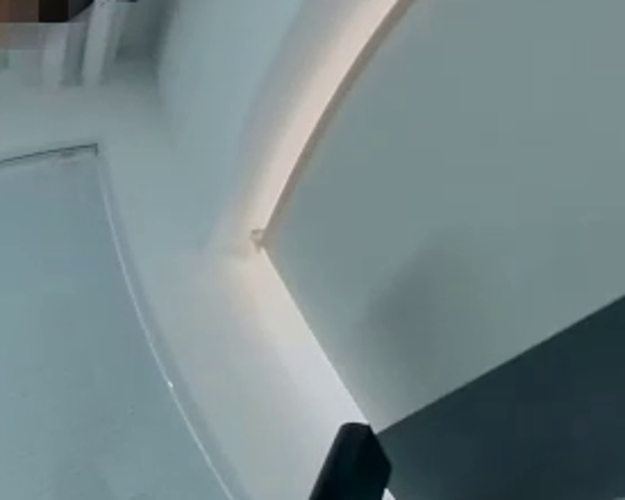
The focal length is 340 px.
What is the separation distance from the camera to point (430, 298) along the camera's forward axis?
65.9cm

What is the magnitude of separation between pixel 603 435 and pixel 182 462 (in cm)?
88.7

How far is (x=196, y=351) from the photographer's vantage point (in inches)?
37.34

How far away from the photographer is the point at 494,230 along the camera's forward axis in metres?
0.535

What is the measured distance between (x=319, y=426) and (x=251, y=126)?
2.627ft

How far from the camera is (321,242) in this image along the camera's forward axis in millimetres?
922

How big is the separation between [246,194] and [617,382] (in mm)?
986

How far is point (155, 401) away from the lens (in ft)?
2.764

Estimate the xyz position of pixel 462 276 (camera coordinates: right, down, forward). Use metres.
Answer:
(0.269, 0.039, 0.594)

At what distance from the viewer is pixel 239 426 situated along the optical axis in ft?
2.751

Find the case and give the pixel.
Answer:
(348,476)

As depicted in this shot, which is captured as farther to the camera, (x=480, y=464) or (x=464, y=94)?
(x=464, y=94)

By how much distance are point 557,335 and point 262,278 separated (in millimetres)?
934

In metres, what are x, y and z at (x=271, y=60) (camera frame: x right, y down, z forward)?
(-0.116, -0.451, 0.860)

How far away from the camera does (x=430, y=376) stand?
2.227 feet

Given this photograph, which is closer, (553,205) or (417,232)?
(553,205)

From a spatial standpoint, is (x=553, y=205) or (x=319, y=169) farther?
(x=319, y=169)

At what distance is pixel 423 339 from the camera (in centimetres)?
68.2
